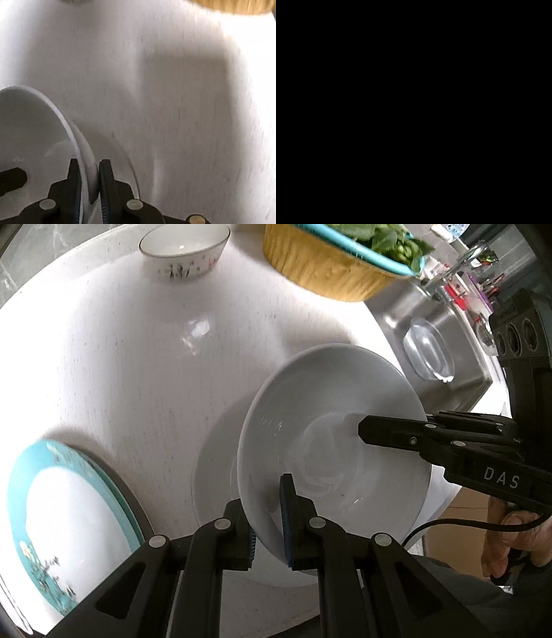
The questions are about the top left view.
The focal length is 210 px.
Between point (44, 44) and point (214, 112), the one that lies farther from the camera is point (44, 44).
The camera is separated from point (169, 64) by 21.3 centimetres.
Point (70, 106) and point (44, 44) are 12.1 centimetres apart.
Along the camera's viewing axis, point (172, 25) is 22.1 centimetres out.
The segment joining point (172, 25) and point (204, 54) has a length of 5.2 centimetres.
